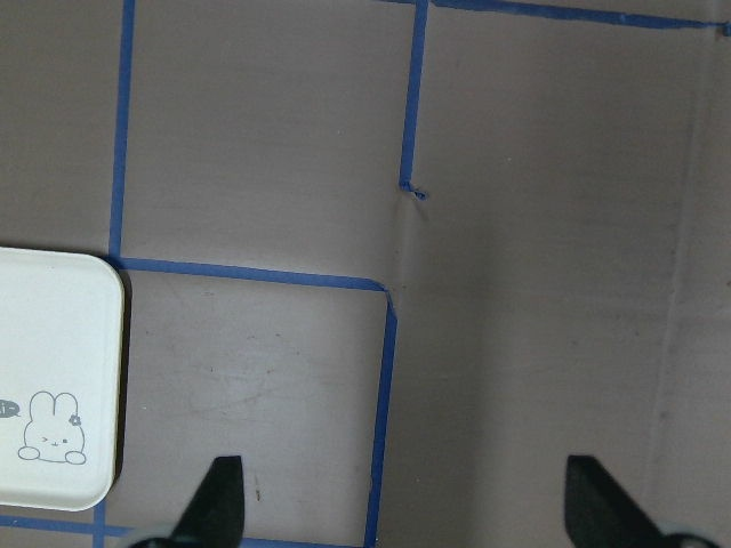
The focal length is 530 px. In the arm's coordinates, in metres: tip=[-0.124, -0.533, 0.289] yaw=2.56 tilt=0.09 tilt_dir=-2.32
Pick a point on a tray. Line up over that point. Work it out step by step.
Tray: at (57, 341)
Going straight down, the gripper lands at: (380, 334)
Error right in the picture ≈ -0.278 m
Error up in the picture ≈ -0.001 m
Picture right, in the arm's axes = (cos(yaw), sin(yaw)) = (cos(2.56), sin(2.56)) = (-0.836, 0.549)
Picture up, in the arm's axes = (-sin(yaw), cos(yaw)) = (-0.549, -0.836)
Move = error right × picture right + error up × picture up = -0.278 × (-0.836, 0.549) + (-0.001) × (-0.549, -0.836) = (0.233, -0.152) m
Goal = tip + move = (-0.124, -0.533) + (0.233, -0.152) = (0.109, -0.685) m
Distance to move = √(0.233² + (-0.152)²) = 0.278 m
Lined up to begin with (within 0.02 m)? 0.278 ≥ 0.02, so no
